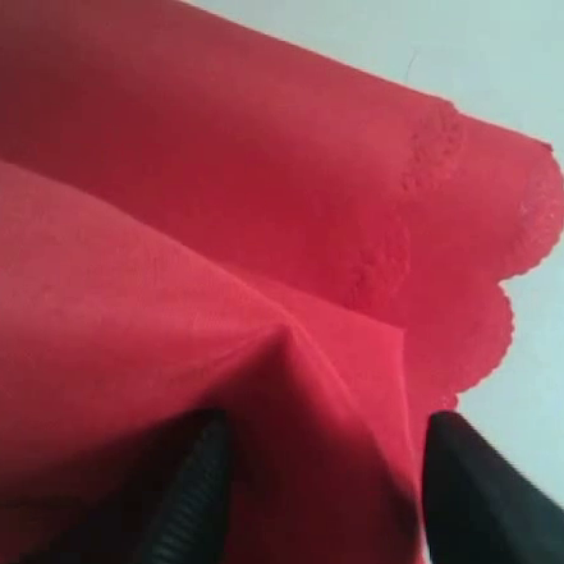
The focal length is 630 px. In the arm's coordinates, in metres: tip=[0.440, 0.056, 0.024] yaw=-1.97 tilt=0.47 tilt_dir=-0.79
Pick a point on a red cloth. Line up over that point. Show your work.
Red cloth: pixel (182, 211)
Where the gripper would land: (302, 433)
Gap right in the picture ~ -0.029 m
Gap up in the picture ~ 0.048 m
Picture right, in the arm's axes = (cos(yaw), sin(yaw)) = (cos(-1.97), sin(-1.97)) = (-0.389, -0.921)
Picture up, in the arm's axes = (-sin(yaw), cos(yaw)) = (0.921, -0.389)
Move = gap right * picture right + gap up * picture up = -0.029 * (-0.389, -0.921) + 0.048 * (0.921, -0.389) = (0.055, 0.008) m
New position = tip + move = (0.440, 0.056) + (0.055, 0.008) = (0.495, 0.064) m
Length of the move = sqrt(0.055**2 + 0.008**2) = 0.056 m
Lined up before moving (within 0.02 m)? 0.056 >= 0.02, so no
